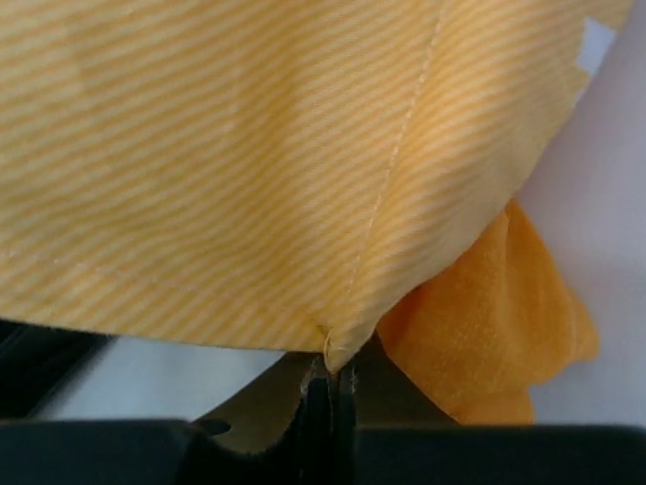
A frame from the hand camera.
What's the distance to pixel (465, 64) from the camera position? Reply in plain English.
Looking through the camera, pixel (465, 64) is about 9.8 centimetres away.
Please tell me the depth of pixel (481, 10) as seen from the camera. Reply in plain English.
Relative to the camera, pixel (481, 10) sits at a depth of 9.7 centimetres.
Need depth of pixel (69, 278) from the camera. Reply in plain English.
The range from the camera to pixel (69, 278) is 9.6 centimetres.
What's the depth to pixel (52, 302)? Reply in plain English.
Measured from the camera, pixel (52, 302) is 9.5 centimetres away.
Work out how far pixel (174, 288) is from the camera's viewpoint. Reply in plain English.
Pixel (174, 288) appears at a camera distance of 10.1 centimetres.
How far away does pixel (547, 285) sit from the point where this was shot? Reply in plain English.
The range from the camera to pixel (547, 285) is 17.8 centimetres.
What's the depth of pixel (403, 92) in this frame? Reply in plain English.
The camera sees pixel (403, 92) at a depth of 10.2 centimetres.
Please determine how far apart pixel (403, 92) and pixel (52, 302) are. Reply in plain English.
Pixel (403, 92) and pixel (52, 302) sit about 6.9 centimetres from each other.
